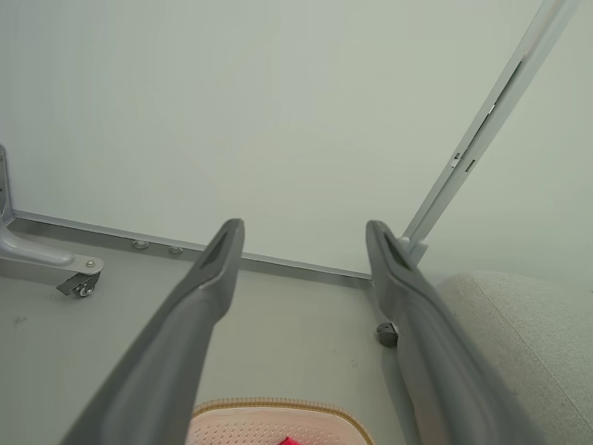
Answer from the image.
What's the camera's distance to point (235, 30)?
=> Judging by eye, point (235, 30) is 52cm from the camera.
Tell me the depth offset from point (16, 253) to point (590, 157).
=> The extra depth of point (590, 157) over point (16, 253) is 24cm.
how far past point (76, 105) is point (543, 200), depth-wise
=> Point (543, 200) is more remote from the camera than point (76, 105) by 30cm.
